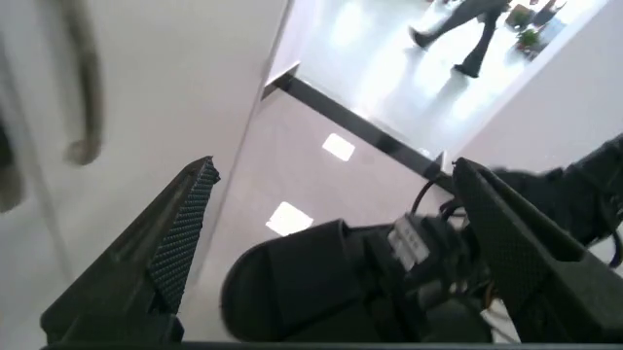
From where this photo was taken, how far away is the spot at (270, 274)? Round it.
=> The camera is separated from the spot at (270, 274) by 31 centimetres.
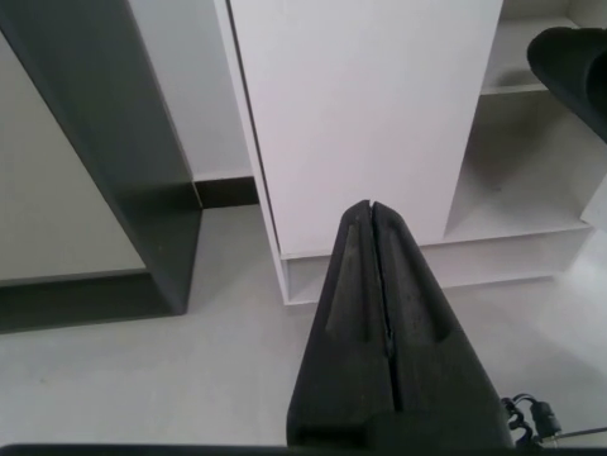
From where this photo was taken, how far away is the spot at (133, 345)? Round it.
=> The camera is separated from the spot at (133, 345) by 62 centimetres.
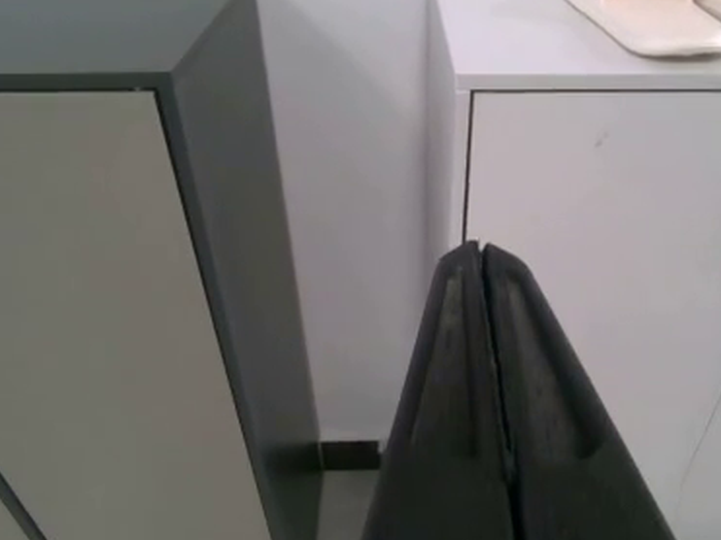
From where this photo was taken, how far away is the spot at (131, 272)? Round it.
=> The camera is separated from the spot at (131, 272) by 44 centimetres.
